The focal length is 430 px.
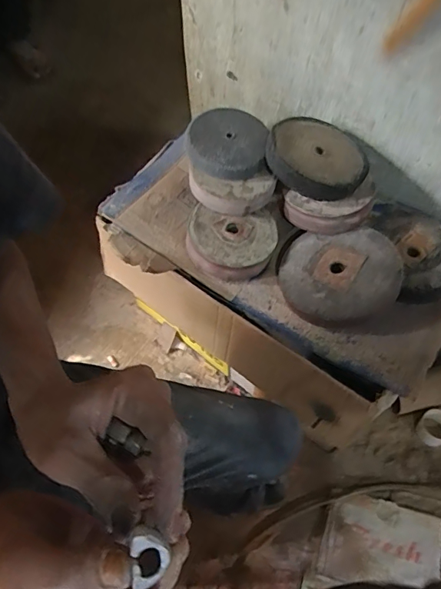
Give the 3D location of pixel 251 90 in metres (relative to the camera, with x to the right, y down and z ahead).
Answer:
(0.060, -0.396, 0.828)

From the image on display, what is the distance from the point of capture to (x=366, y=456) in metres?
0.908

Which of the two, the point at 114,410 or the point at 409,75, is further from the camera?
the point at 409,75

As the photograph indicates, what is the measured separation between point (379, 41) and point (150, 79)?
122.8 cm

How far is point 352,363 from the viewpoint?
0.654 meters

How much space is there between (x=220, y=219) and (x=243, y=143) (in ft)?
0.442

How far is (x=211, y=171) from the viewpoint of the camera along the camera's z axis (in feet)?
2.348

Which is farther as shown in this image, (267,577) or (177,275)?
(267,577)

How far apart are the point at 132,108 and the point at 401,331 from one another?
1.378m

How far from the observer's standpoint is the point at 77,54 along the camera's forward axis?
1711 mm

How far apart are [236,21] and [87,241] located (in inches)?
25.82

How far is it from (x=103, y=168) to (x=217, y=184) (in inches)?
27.22

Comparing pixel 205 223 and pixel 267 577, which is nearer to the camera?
pixel 205 223

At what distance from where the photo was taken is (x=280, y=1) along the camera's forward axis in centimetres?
67.3

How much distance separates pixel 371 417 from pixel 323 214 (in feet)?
1.064

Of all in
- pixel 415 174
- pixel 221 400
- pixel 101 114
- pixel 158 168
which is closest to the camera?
pixel 221 400

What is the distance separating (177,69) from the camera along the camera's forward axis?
5.453 ft

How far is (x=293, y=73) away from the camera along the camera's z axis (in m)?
0.754

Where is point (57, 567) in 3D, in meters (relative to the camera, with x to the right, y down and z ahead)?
(-0.073, 0.122, 0.191)

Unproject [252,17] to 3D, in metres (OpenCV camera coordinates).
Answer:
(0.054, -0.470, 0.724)

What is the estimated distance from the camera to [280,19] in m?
0.695

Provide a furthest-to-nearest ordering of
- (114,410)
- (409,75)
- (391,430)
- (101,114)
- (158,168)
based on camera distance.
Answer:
(101,114) → (391,430) → (158,168) → (409,75) → (114,410)

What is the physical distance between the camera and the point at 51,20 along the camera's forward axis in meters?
1.719
